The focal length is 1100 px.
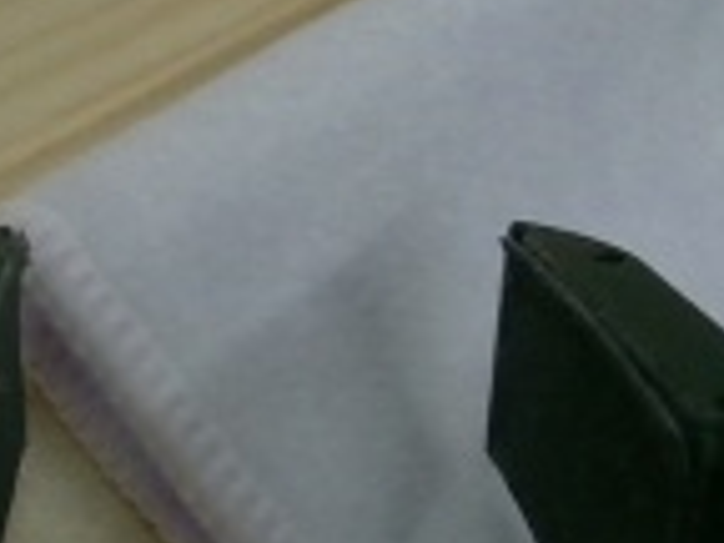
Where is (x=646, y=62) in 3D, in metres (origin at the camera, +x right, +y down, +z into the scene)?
(0.040, -0.031, 0.169)

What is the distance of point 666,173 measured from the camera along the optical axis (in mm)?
157

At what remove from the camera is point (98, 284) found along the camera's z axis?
0.099 m

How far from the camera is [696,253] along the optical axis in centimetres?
15.0

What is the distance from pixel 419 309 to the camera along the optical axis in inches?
4.69

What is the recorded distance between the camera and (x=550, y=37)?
160 mm

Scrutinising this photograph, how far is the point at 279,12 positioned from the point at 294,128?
38mm

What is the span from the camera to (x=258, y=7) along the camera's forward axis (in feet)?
0.505

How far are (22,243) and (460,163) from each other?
0.194ft

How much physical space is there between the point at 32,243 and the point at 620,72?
0.097 metres

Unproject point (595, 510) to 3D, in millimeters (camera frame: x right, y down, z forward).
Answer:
(16, 17, 85)

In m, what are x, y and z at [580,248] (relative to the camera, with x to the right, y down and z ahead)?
(0.018, -0.002, 0.099)

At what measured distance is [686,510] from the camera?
74 millimetres

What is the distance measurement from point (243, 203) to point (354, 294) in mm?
15

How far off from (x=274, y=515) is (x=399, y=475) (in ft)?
0.046

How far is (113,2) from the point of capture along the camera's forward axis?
5.72 inches

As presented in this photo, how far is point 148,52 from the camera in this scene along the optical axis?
5.65 inches

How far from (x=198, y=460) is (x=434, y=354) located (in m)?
0.031
